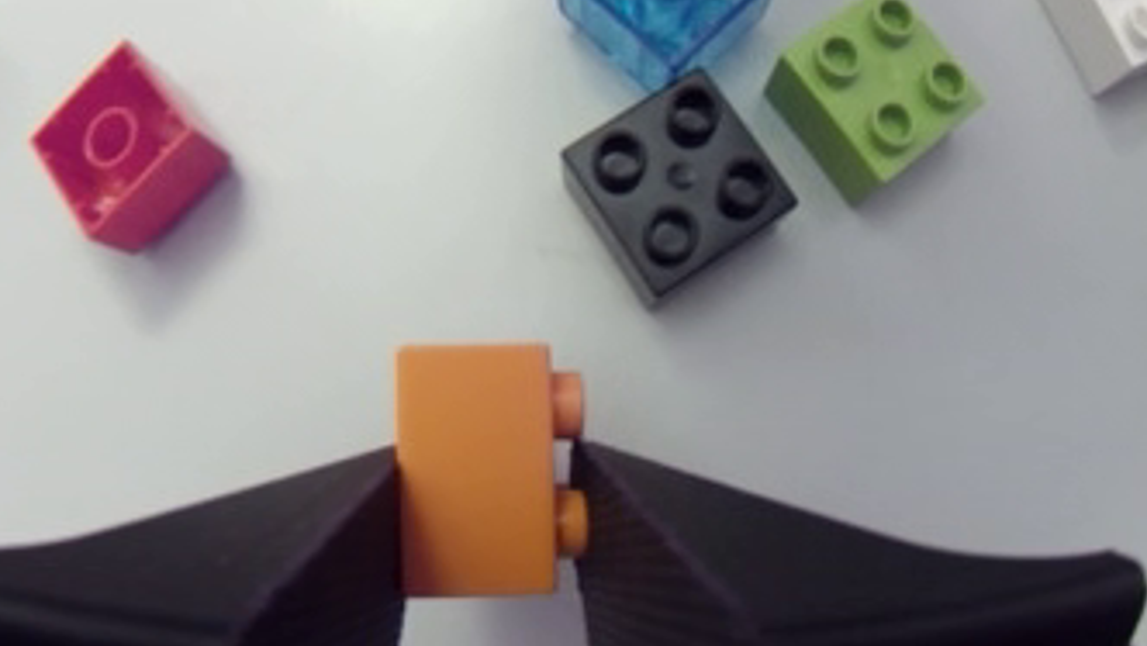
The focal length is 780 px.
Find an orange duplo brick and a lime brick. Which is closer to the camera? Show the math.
Orange duplo brick: pixel (478, 468), depth ≈ 9.6 cm
Lime brick: pixel (879, 70), depth ≈ 13.5 cm
Compare the depths: 9.6 < 13.5
Answer: orange duplo brick
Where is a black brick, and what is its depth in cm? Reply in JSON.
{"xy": [678, 184], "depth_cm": 13.4}
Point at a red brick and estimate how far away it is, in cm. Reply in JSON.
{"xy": [129, 139], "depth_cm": 15.5}
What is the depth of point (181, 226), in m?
0.165
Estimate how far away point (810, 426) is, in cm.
14.1
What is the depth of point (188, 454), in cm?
15.4
